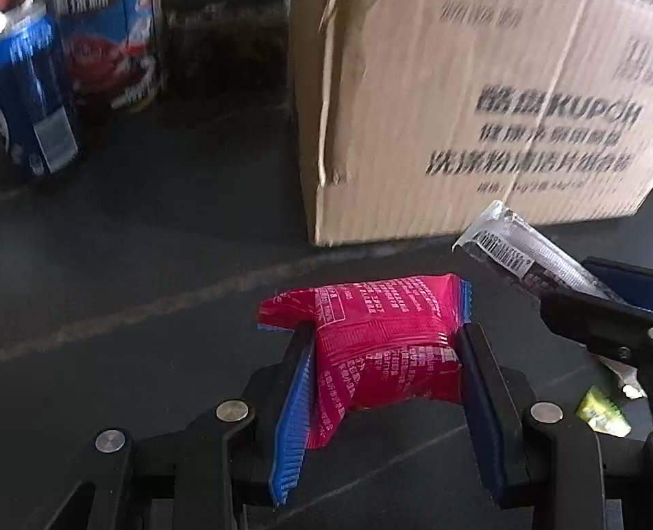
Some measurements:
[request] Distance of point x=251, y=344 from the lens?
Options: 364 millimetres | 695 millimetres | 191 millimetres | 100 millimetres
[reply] 191 millimetres
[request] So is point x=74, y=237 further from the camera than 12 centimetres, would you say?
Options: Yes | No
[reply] Yes
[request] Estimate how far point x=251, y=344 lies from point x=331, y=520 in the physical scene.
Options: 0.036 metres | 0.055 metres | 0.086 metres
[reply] 0.086 metres
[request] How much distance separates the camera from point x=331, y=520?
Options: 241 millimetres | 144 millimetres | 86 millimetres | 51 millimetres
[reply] 144 millimetres
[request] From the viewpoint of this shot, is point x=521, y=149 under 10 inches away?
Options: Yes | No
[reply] Yes
